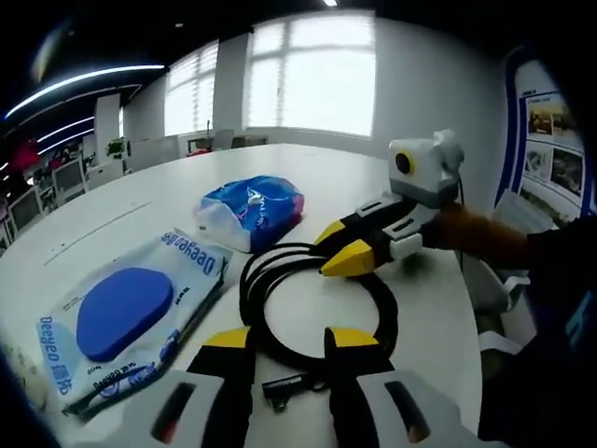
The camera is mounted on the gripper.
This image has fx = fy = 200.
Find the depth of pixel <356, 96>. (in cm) It's 162.8cm away.
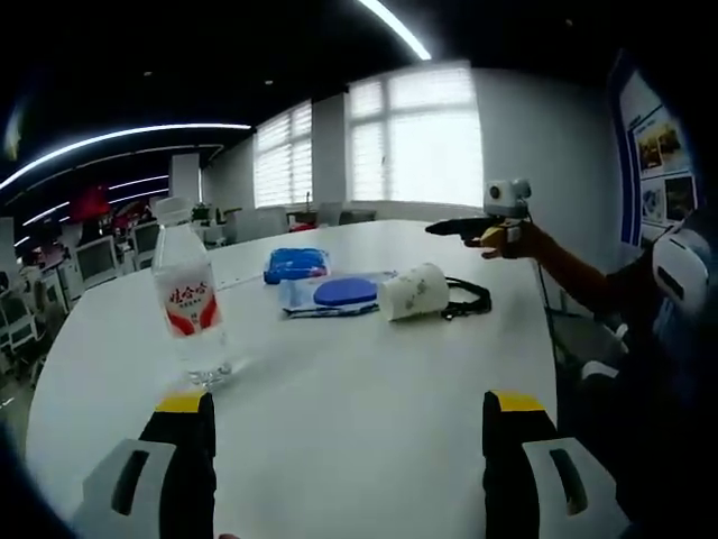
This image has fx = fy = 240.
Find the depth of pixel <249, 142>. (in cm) It's 388.4cm away.
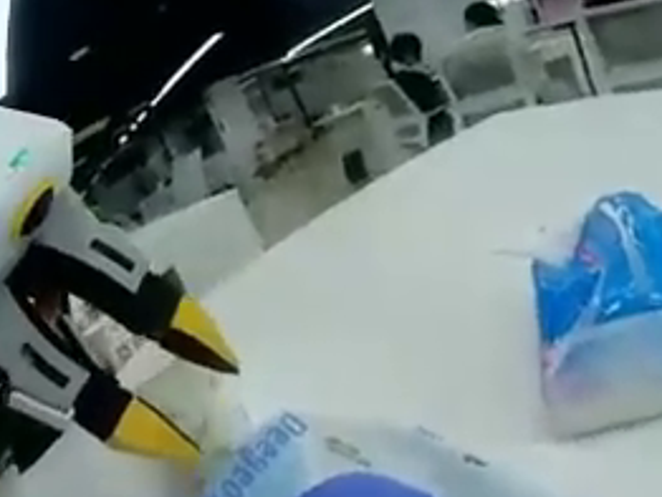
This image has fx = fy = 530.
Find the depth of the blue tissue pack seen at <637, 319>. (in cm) It's 17.8cm away.
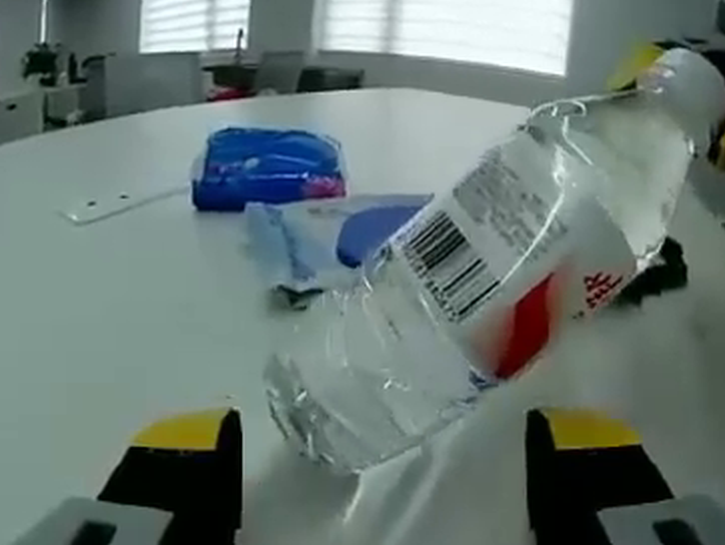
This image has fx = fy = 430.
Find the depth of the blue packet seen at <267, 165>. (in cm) It's 35.6cm away.
